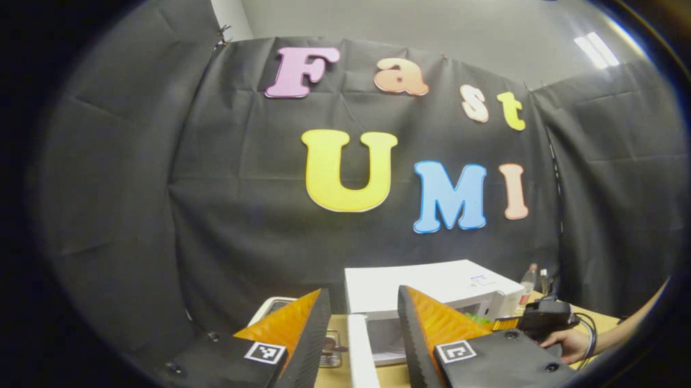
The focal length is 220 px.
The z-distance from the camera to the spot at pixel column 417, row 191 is 81.8 cm.
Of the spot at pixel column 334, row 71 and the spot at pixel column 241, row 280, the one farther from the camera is the spot at pixel column 334, row 71.
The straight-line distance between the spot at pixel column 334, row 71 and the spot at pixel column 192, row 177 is 75.4 cm.
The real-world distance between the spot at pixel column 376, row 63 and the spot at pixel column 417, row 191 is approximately 69.1 cm.
